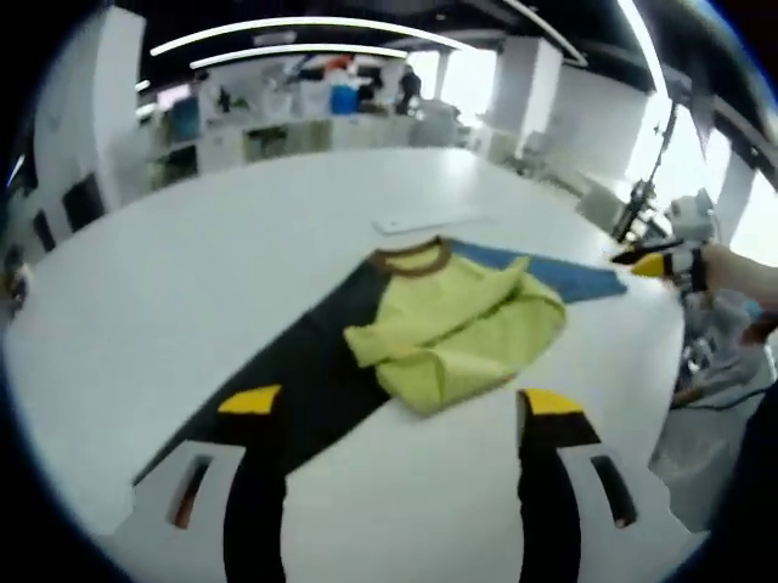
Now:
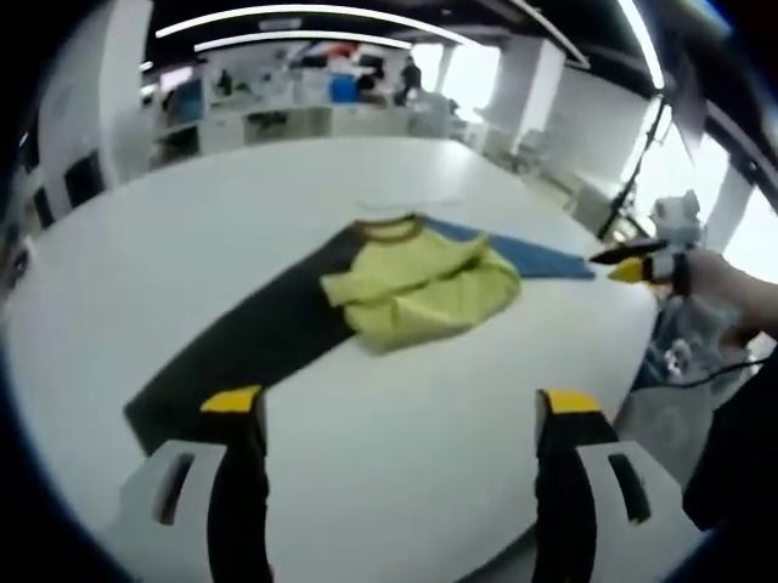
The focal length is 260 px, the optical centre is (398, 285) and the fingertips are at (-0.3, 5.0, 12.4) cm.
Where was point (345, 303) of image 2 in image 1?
[377, 361]
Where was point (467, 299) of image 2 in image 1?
[512, 339]
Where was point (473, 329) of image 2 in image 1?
[521, 374]
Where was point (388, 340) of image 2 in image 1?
[430, 403]
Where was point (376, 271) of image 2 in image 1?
[407, 315]
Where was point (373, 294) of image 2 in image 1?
[407, 347]
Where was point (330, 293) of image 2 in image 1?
[357, 350]
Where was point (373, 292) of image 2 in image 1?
[407, 344]
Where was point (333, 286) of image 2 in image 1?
[360, 341]
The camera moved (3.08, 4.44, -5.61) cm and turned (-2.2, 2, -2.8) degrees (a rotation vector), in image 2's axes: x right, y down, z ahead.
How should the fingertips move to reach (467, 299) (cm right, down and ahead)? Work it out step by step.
Same point in image 1: (512, 339)
Lens distortion: too large to triangulate
Depth ≈ 36.7 cm
Right of the camera ≈ 10.0 cm
Down from the camera ≈ 2.0 cm
Offset = (right, down, depth) − fingertips = (10.0, 2.0, 36.7) − (-0.3, 5.0, 12.4) = (10.3, -3.0, 24.3) cm
Between the fingers? no
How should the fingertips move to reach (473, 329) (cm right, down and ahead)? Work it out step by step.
Same point in image 1: (521, 374)
Lens distortion: too large to triangulate
Depth ≈ 34.0 cm
Right of the camera ≈ 10.3 cm
Down from the camera ≈ 6.1 cm
Offset = (right, down, depth) − fingertips = (10.3, 6.1, 34.0) − (-0.3, 5.0, 12.4) = (10.6, 1.1, 21.6) cm
Between the fingers? no
